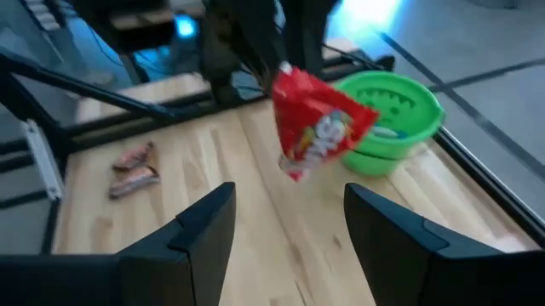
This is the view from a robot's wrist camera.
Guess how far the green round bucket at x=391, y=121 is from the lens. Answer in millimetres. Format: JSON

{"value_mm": 524}

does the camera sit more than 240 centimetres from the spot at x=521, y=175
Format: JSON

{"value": false}

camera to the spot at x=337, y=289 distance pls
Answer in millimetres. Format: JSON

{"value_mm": 392}

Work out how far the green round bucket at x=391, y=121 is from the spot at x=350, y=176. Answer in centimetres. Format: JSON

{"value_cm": 13.2}

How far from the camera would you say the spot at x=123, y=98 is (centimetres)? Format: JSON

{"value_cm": 55.1}

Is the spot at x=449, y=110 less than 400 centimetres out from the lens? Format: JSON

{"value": true}

